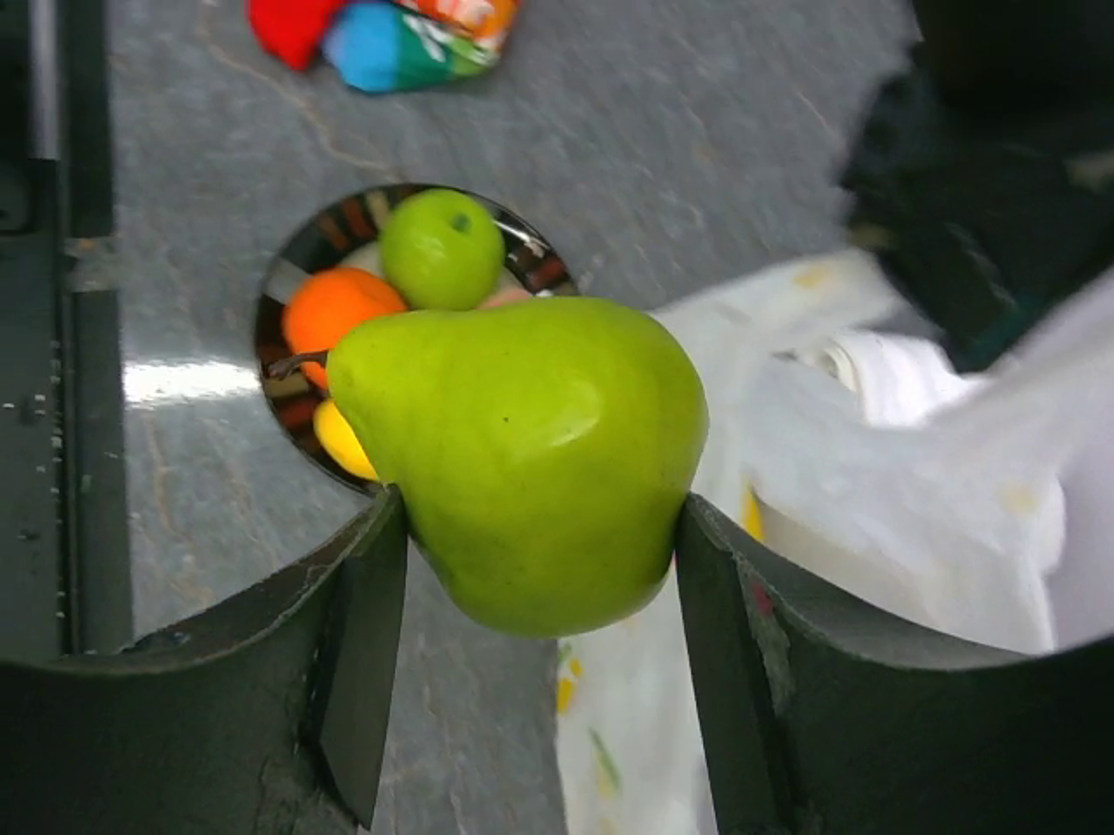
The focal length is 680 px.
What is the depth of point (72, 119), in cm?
44.4
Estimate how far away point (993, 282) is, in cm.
18.3
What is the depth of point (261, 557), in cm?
42.7
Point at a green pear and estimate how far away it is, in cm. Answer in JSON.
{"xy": [523, 444], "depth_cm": 12.1}
